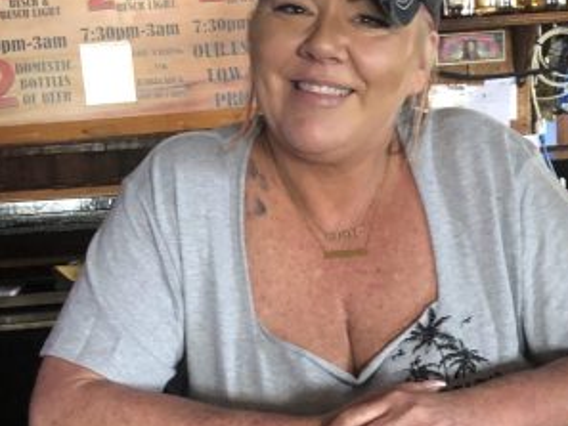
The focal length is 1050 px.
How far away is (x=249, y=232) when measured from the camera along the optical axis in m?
1.29

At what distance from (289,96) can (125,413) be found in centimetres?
44

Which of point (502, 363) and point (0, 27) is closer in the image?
point (502, 363)

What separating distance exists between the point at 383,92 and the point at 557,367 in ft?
1.31

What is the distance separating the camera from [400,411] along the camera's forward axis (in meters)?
1.02

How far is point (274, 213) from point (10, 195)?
2707 mm

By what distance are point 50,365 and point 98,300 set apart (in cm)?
9

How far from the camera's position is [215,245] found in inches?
49.5

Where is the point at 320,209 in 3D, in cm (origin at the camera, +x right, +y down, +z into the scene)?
(5, 0, 134)

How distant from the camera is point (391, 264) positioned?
129 cm

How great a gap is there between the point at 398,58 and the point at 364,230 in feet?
0.72

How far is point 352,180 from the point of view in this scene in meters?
1.34

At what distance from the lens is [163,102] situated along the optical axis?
385 centimetres

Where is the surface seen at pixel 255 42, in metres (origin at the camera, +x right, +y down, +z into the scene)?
(-0.04, -0.22, 1.34)

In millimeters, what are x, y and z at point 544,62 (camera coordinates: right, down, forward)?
(809, -469, 3300)

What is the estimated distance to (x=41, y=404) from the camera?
45.7 inches

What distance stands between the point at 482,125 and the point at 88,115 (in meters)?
2.65

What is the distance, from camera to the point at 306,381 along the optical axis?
1.23m

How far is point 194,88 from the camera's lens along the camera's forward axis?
12.6ft

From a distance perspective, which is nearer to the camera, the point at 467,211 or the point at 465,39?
the point at 467,211
